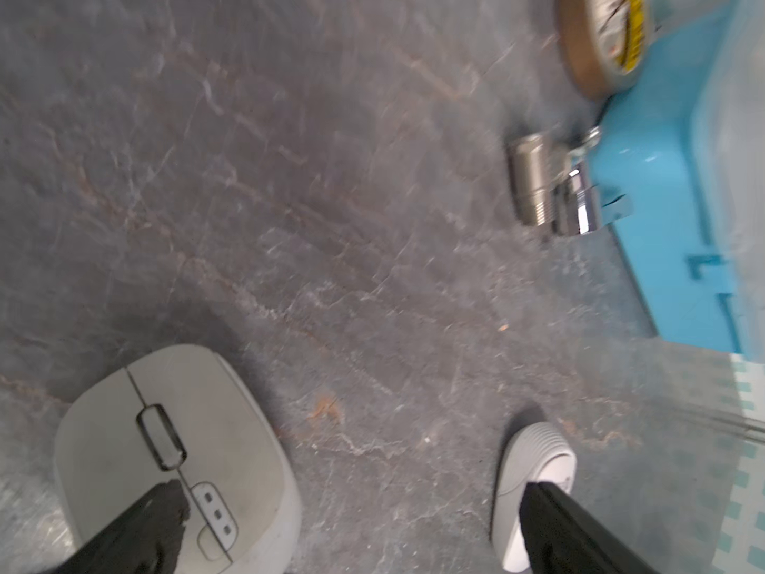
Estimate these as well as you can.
Projected onto the approach axis, the distance from the fingertips to the white mouse located at (x=171, y=419) comes to 1.0 in.
The in-plane displacement between the gripper axis and the white mouse located at (x=171, y=419) amounts to 2.2 in left and 0.2 in up.
